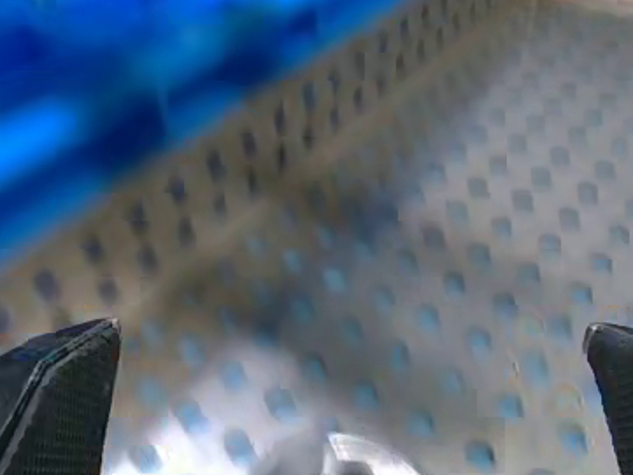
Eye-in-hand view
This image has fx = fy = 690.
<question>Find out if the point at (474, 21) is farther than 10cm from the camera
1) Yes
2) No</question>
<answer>1) Yes</answer>
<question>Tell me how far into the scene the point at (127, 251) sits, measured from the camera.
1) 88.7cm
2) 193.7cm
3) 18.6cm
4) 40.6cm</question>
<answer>3) 18.6cm</answer>
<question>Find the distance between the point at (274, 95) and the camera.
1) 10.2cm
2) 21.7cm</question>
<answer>2) 21.7cm</answer>
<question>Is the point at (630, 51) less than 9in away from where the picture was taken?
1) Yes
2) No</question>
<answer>2) No</answer>
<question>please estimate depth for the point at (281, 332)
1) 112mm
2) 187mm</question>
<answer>2) 187mm</answer>
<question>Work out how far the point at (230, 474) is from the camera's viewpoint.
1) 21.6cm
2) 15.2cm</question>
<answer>2) 15.2cm</answer>
